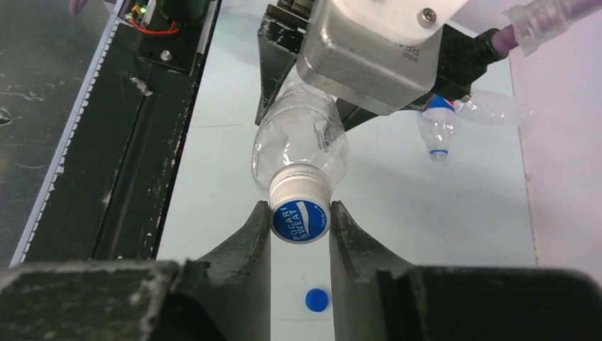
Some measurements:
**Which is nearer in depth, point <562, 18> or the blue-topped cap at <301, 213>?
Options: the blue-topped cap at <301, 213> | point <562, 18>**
point <562, 18>

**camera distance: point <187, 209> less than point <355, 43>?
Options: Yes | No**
No

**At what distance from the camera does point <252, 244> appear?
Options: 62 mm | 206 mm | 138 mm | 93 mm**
93 mm

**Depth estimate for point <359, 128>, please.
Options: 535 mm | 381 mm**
535 mm

